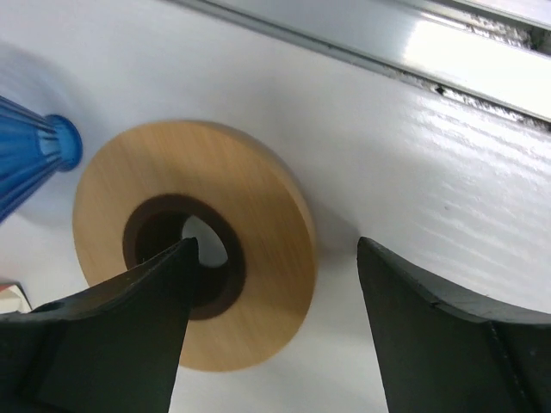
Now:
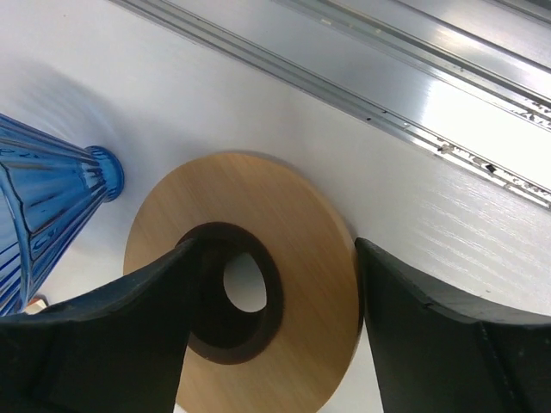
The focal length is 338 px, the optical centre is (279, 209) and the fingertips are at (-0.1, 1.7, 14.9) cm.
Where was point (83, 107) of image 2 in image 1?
[35, 77]
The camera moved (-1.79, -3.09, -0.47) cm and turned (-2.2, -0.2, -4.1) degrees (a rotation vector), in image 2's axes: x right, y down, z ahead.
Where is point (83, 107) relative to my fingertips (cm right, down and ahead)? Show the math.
In image 1: (35, 77)
Lens distortion: small
With the camera's turn undone = (35, 77) rotated by (2.2, 0.2, 4.1) degrees = (43, 45)
Shift in y = 45 - 107 = -62 px
Pixels from centre = 45 - 209 = -164 px
Depth = (focal length * move down - pixels from centre * move ahead) / shift = (338 * (-3.09) - (-164) * (-0.47)) / (-62) = (-1044.42 - 77.08) / (-62) = -1121.5 / (-62) = 18.1 cm
Right of the camera ≈ -10.7 cm
Down from the camera ≈ -5.5 cm
Offset = (right, down, depth) - fingertips = (-10.7, -5.5, 18.1) - (-0.1, 1.7, 14.9) = (-10.6, -7.2, 3.2) cm
Between the fingers? no
